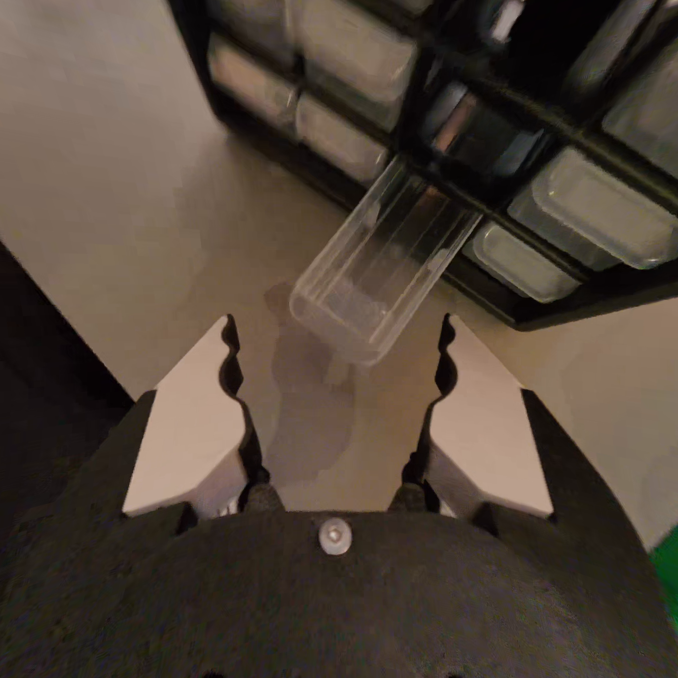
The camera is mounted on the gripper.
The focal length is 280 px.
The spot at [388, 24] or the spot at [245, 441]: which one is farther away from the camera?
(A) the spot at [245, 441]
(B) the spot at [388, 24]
B

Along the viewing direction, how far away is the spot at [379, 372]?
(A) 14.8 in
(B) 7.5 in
B

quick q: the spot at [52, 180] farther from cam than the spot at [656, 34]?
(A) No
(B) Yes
B

